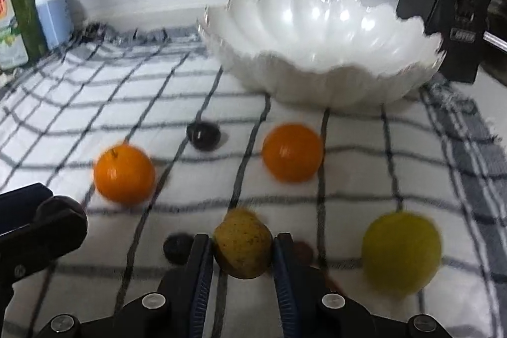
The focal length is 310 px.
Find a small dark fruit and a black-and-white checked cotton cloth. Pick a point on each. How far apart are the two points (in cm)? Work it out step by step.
Small dark fruit: at (203, 134), depth ≈ 24.7 cm
Black-and-white checked cotton cloth: at (426, 154), depth ≈ 24.1 cm
Offset across the image ≈ 19.6 cm
Depth offset = 24.7 - 24.1 = 0.6 cm
Total distance = sqrt(offset across the image^2 + depth offset^2) = sqrt(19.6^2 + 0.6^2) = 19.6 cm
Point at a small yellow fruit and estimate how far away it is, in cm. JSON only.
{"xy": [401, 254], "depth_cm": 13.6}
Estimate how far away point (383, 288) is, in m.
0.14
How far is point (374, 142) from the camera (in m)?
0.26
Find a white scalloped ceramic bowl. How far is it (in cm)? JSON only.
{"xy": [311, 48], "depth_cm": 39.9}
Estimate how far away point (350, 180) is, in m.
0.22
